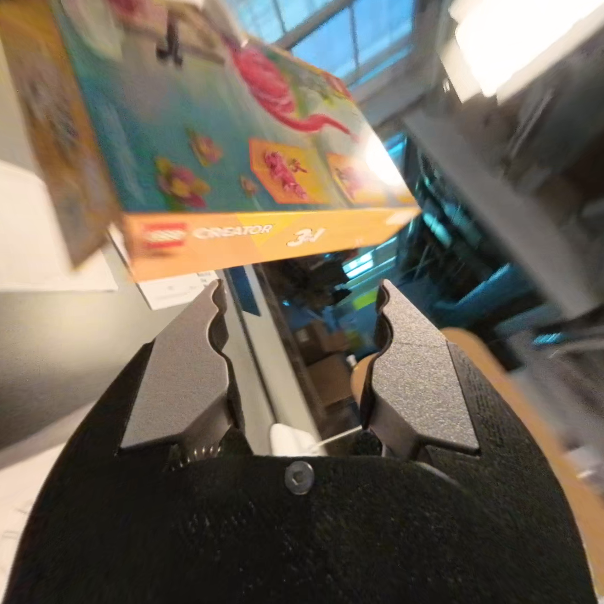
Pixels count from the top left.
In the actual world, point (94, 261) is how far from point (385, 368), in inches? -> 12.3 in
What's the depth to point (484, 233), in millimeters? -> 3158 mm
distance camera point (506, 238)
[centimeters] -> 246.3 cm
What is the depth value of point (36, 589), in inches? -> 1.6 in
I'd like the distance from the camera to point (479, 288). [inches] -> 170.3 in
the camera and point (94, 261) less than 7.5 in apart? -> no
